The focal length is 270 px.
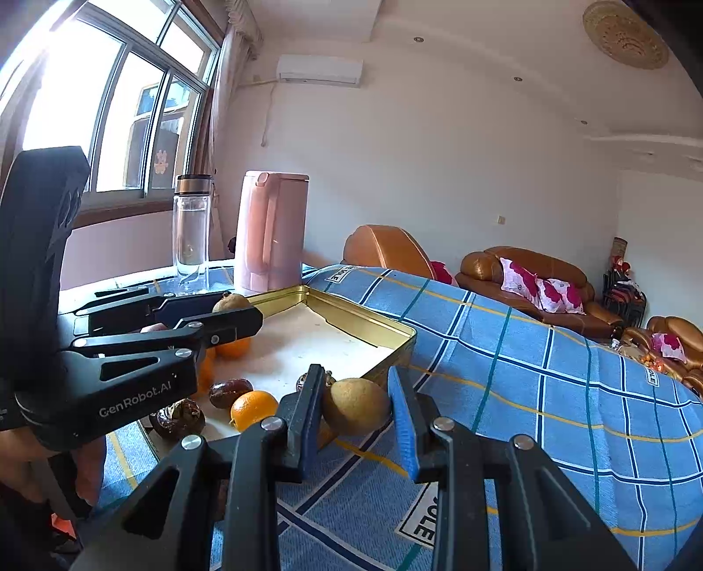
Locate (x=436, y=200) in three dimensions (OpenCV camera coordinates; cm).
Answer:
(80.1, -99.6, 241.1)

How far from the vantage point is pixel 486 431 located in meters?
0.220

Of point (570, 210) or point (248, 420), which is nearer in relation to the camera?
point (248, 420)

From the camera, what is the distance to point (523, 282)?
205.1 centimetres

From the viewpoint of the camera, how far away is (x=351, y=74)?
5.841ft

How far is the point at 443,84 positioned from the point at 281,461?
10.091 feet

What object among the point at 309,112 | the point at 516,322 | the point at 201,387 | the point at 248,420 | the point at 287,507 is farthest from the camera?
the point at 309,112

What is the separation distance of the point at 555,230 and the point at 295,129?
3.106 m

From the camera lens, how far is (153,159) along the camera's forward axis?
1.184 metres

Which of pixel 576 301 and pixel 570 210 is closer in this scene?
pixel 576 301

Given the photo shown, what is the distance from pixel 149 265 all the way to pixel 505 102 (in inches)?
141.53

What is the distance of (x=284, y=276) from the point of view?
18.72 inches

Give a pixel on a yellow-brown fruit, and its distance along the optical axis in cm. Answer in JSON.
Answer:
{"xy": [356, 406], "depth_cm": 9.8}

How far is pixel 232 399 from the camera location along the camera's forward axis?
18.8cm

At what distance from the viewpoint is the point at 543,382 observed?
0.934 feet

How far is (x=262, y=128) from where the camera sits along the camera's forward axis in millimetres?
2041

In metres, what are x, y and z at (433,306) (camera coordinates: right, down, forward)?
(0.127, 0.007, 0.421)

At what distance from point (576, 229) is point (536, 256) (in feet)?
3.294
